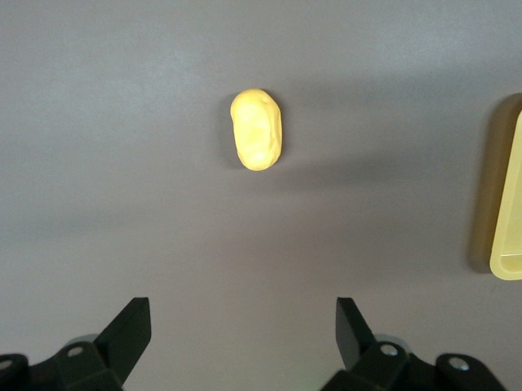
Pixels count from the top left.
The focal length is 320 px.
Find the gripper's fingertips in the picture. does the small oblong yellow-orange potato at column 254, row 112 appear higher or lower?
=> higher
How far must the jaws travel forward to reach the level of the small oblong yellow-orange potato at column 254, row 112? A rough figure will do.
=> 19 cm
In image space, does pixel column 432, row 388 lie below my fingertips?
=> yes
